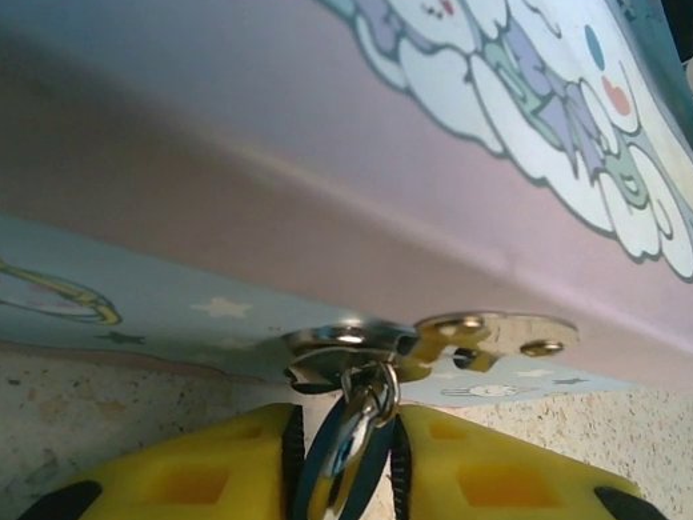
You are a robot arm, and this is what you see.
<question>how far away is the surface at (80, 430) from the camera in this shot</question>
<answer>around 8.3 centimeters</answer>
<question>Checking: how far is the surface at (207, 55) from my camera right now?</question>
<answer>around 2.7 centimeters</answer>
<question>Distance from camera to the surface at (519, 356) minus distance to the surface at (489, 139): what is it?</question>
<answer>around 2.5 centimeters</answer>
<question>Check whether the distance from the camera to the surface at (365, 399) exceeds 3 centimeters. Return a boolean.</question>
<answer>true</answer>
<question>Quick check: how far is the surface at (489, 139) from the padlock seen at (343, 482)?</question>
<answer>around 5.1 centimeters</answer>
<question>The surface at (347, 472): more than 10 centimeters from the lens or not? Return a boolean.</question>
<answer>false</answer>
